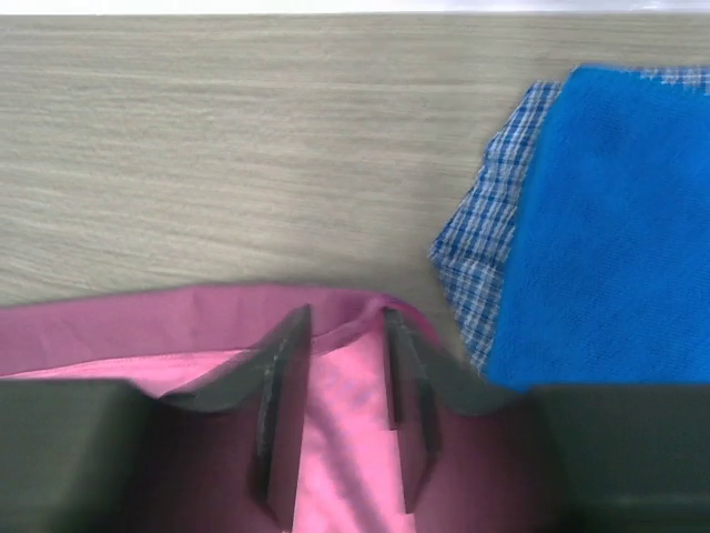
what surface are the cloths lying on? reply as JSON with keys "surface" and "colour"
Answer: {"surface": "wood-grain tabletop", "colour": "greyish beige"}
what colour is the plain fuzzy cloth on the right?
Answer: bright blue
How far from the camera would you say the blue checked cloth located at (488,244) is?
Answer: approximately 192 mm
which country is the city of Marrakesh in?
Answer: Marrakesh is in Morocco.
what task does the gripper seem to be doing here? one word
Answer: folding
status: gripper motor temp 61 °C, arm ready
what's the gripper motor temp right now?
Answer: 61 °C
